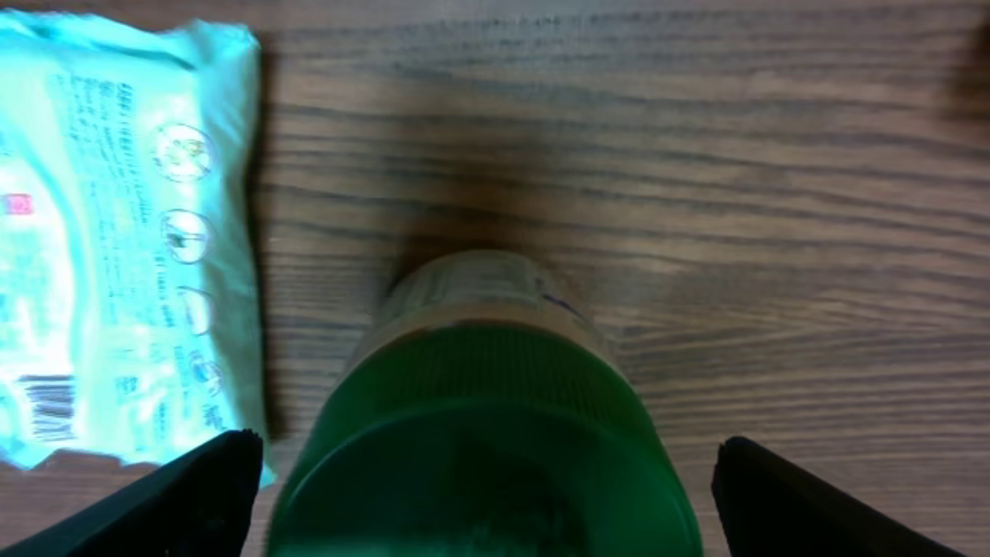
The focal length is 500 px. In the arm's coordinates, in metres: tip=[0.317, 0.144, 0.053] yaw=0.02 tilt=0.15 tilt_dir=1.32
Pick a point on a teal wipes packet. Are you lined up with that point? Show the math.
Teal wipes packet: at (132, 330)
Where the gripper would land: (483, 335)
Gap right in the image: about -0.092 m
Gap up in the image: about 0.010 m
Image right, in the arm's axes = (cos(yaw), sin(yaw)) = (cos(0.02), sin(0.02)) = (1.000, 0.020)
Image up, in the arm's axes = (-sin(yaw), cos(yaw)) = (-0.020, 1.000)
Move = gap right * image right + gap up * image up = -0.092 * (1.000, 0.020) + 0.010 * (-0.020, 1.000) = (-0.092, 0.008) m
New position = tip + move = (0.317, 0.144) + (-0.092, 0.008) = (0.225, 0.152) m
Distance to move = sqrt((-0.092)^2 + 0.008^2) = 0.092 m
Lined up (within 0.02 m)? 0.092 >= 0.02, so no
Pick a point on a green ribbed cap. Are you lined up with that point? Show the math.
Green ribbed cap: at (483, 454)
Where the gripper would land: (483, 335)
Gap right in the image: about -0.002 m
Gap up in the image: about 0.021 m, after correcting for the viewing angle (in raw pixels, the point is below the landing spot)
Image right, in the arm's axes = (cos(yaw), sin(yaw)) = (cos(0.02), sin(0.02)) = (1.000, 0.020)
Image up, in the arm's axes = (-sin(yaw), cos(yaw)) = (-0.020, 1.000)
Move = gap right * image right + gap up * image up = -0.002 * (1.000, 0.020) + 0.021 * (-0.020, 1.000) = (-0.002, 0.021) m
New position = tip + move = (0.317, 0.144) + (-0.002, 0.021) = (0.315, 0.165) m
Distance to move = sqrt((-0.002)^2 + 0.021^2) = 0.021 m
Lined up (within 0.02 m)? 0.021 >= 0.02, so no
